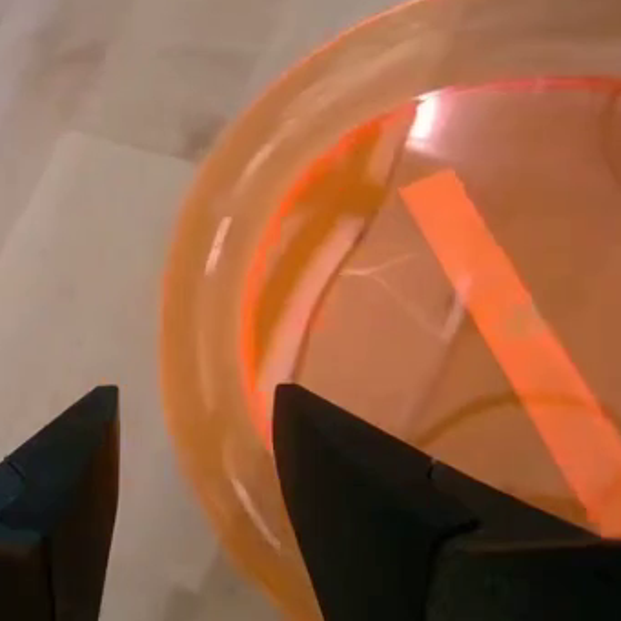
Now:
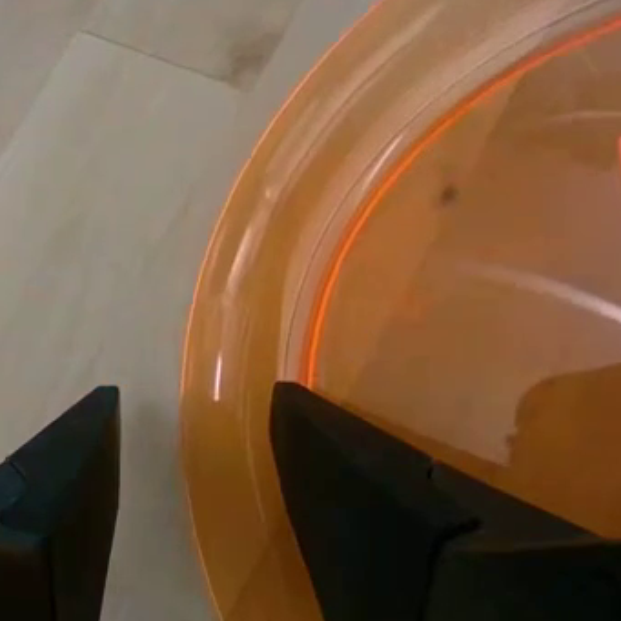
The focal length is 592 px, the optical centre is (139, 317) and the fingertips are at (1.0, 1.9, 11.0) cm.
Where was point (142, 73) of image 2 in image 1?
[118, 160]
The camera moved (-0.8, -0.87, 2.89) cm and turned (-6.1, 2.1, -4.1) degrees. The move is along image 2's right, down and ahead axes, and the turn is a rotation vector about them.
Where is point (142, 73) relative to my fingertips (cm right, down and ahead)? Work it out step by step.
Same point in image 1: (118, 160)
Lens distortion: small
Corrected for the turn = (118, 160) rotated by (6.1, -2.1, 4.1) degrees = (109, 88)
Disparity in x = 109 - 142 = -33 px
Pixels from centre = 109 - 139 = -30 px
Depth = (focal length * move right - pixels from centre * move ahead) / disparity = (592 * (-0.8) - (-30) * 2.89) / (-33) = (-473.6 - (-86.7)) / (-33) = -386.9 / (-33) = 11.7 cm
Right of the camera = (x - centre x) * depth / focal length = (142 - 139) * 11.7 / 592 = 0.1 cm
Down from the camera = (y - centre y) * depth / focal length = (73 - 317) * 11.7 / 592 = -4.8 cm
Offset = (right, down, depth) - fingertips = (0.1, -4.8, 11.7) - (1.0, 1.9, 11.0) = (-0.9, -6.7, 0.7) cm
Would the fingertips close on that exact spot? no
